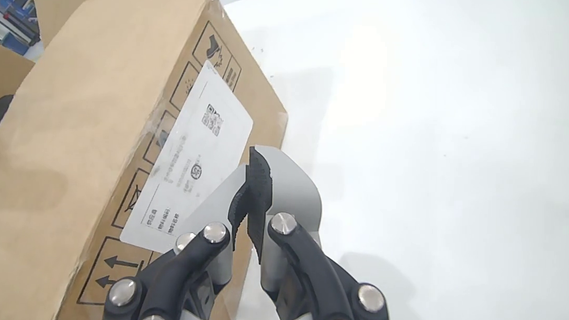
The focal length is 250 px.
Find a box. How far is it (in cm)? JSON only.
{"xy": [39, 213], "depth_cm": 13.2}
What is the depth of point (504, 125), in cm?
18.5
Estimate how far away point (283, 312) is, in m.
0.088
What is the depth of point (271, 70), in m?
0.345
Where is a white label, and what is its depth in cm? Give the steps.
Pixel: (204, 146)
Endpoints: (153, 250), (232, 92)
Size in the image = √((232 - 153)² + (250 - 92)²) = 177 px
True size ≈ 12.3 cm
Depth = focal length × true size / size in the image = 250 × 12.3 / 177 = 17.4 cm
